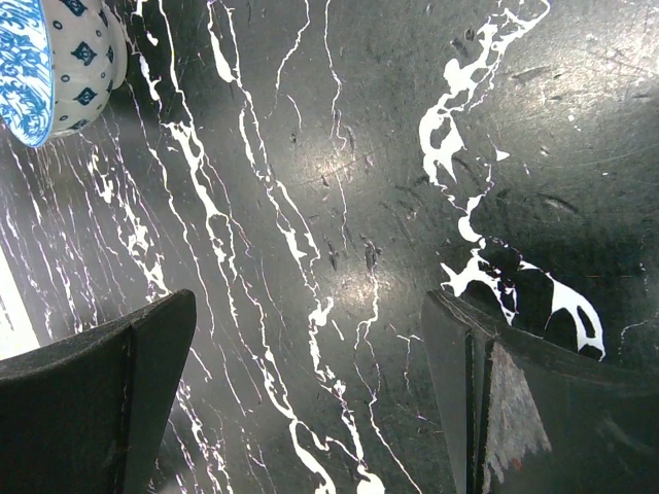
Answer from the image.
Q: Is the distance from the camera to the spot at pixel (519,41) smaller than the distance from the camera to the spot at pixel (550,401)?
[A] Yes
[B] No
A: [B]
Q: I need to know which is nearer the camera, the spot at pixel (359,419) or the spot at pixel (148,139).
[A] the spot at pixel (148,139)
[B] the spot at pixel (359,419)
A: [B]
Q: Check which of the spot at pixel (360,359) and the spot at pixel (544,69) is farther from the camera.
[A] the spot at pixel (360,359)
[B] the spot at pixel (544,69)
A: [A]
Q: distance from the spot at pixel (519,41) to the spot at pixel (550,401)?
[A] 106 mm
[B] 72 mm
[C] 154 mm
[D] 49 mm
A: [A]
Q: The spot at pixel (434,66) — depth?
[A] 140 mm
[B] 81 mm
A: [A]
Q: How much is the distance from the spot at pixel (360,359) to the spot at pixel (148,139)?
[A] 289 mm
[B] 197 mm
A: [B]
